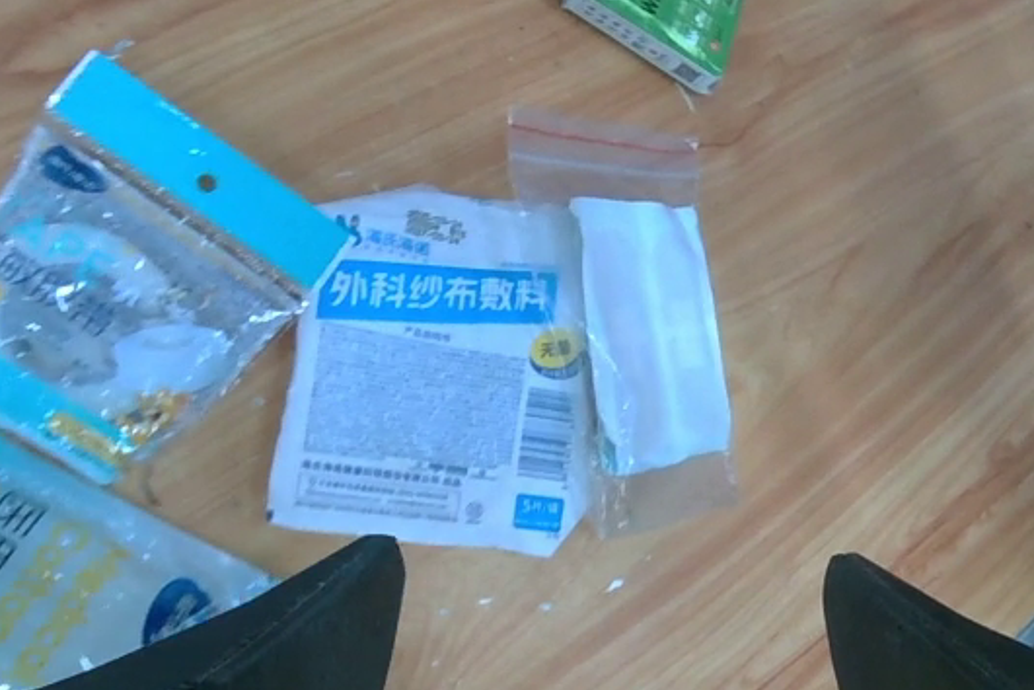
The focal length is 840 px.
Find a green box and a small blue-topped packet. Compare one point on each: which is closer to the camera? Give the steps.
Green box: at (698, 28), depth ≈ 28.4 cm
Small blue-topped packet: at (152, 256), depth ≈ 21.8 cm
Depths: 21.8 < 28.4
Closer to the camera: small blue-topped packet
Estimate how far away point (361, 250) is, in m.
0.238
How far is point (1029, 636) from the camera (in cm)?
37.8
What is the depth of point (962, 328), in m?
0.360
